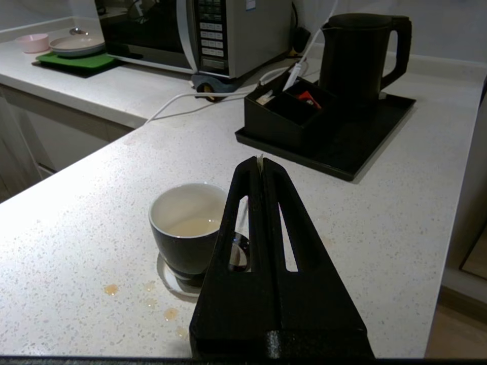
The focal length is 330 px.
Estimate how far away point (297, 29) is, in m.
1.009
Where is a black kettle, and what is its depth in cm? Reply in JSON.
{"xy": [355, 32], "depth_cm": 60.2}
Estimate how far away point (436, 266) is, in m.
0.399
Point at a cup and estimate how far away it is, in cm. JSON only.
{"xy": [186, 209], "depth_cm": 38.0}
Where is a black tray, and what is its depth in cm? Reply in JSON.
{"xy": [340, 157], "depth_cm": 58.1}
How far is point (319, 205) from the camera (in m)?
0.496
